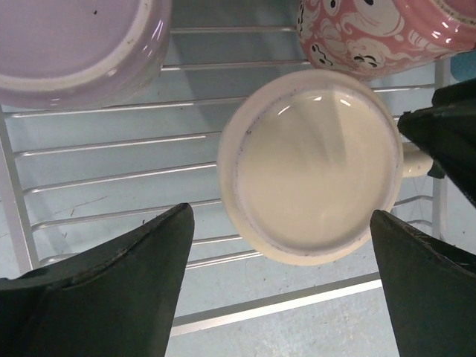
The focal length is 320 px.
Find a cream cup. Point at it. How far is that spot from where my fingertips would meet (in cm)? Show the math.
Where the fingertips would meet: at (280, 217), depth ≈ 14.9 cm
Cream cup: at (312, 167), depth ≈ 16.1 cm
Forward = object depth − fingertip depth = 16.1 − 14.9 = 1.2 cm
Right of the fingertips ≈ 1.6 cm
Down from the fingertips ≈ -2.4 cm
Straight-line distance = √(forward² + right² + down²) = √(1.2² + 1.6² + (-2.4)²) = 3.1 cm
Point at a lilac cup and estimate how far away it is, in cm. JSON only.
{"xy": [56, 44], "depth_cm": 12.2}
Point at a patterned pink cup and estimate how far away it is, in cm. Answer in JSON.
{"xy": [383, 30], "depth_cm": 14.8}
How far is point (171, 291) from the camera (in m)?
0.12
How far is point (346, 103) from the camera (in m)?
0.16
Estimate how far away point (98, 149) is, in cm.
24.7
